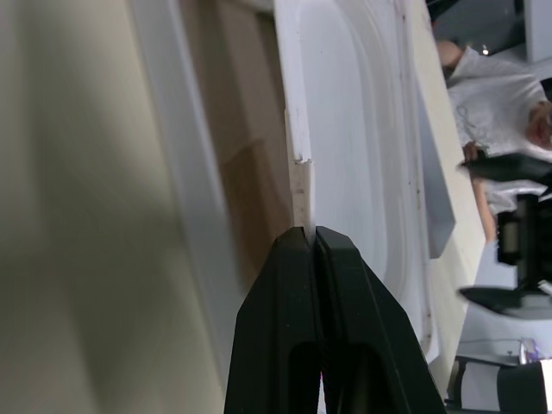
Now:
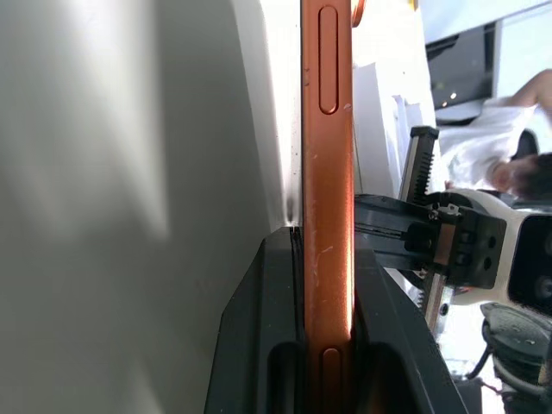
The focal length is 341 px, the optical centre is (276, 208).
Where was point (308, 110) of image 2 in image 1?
moved
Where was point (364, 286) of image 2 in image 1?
on the gripper
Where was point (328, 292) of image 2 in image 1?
moved
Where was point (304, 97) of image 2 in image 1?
moved
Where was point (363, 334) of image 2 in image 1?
on the gripper
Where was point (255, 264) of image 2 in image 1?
on the gripper
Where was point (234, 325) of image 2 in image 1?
on the gripper
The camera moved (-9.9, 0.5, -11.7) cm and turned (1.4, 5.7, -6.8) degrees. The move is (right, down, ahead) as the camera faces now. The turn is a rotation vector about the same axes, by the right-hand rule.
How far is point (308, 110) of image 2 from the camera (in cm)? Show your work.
Match in image 1: it moved, so can't triangulate
Estimated depth ≈ 6.3 cm
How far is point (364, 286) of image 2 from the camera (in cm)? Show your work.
Match in image 1: it moves with the camera, so can't triangulate
Estimated depth ≈ 6.9 cm
